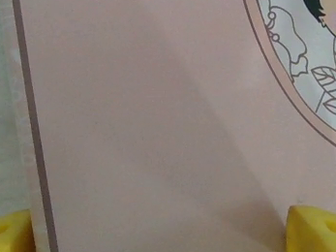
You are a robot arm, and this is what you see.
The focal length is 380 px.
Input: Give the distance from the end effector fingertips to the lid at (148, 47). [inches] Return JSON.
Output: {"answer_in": 1.8}
